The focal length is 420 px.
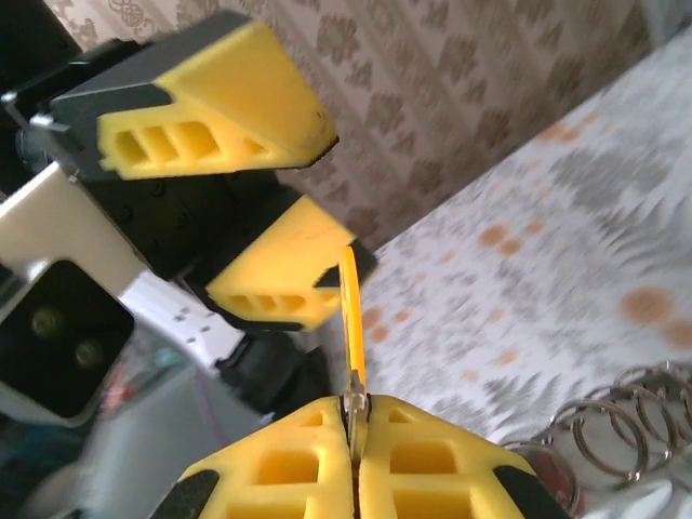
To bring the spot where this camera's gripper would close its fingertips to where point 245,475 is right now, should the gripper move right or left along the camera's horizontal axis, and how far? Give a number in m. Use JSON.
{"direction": "left", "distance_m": 0.016}

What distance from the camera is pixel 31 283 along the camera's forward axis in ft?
0.416

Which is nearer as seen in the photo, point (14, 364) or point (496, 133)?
point (14, 364)

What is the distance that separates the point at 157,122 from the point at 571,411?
0.381m

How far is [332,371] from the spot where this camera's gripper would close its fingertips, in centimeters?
49.5

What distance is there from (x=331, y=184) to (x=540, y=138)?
1.124ft

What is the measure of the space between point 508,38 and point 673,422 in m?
0.592

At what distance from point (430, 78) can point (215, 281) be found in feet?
2.047

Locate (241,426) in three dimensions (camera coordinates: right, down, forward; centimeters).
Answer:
(-15.4, 24.0, 60.4)

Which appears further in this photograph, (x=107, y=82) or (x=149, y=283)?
(x=149, y=283)

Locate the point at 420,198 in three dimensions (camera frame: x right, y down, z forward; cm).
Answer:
(12.9, -11.1, 77.2)

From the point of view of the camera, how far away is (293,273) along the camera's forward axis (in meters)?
0.146

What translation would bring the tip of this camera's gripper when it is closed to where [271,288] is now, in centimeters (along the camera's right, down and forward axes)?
(-2.8, -2.6, 5.2)

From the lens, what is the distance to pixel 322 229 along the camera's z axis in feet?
0.517

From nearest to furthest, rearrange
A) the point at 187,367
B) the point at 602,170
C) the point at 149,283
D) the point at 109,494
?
the point at 149,283, the point at 602,170, the point at 109,494, the point at 187,367

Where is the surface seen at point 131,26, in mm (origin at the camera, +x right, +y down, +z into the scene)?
(-300, -320, 574)

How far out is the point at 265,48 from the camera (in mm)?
104

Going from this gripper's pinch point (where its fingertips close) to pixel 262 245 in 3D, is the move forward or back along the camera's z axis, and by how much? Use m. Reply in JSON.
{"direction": "forward", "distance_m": 0.069}

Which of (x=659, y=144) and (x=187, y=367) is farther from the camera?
(x=187, y=367)

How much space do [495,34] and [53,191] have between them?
700 mm

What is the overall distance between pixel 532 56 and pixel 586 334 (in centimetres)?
50.2

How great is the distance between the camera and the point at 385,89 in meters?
0.670

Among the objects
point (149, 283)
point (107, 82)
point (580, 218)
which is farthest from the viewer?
point (580, 218)

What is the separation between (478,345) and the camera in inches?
18.08

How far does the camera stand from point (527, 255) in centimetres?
50.6

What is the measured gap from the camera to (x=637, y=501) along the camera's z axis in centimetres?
28.9

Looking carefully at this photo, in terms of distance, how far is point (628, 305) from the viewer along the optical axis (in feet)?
1.270
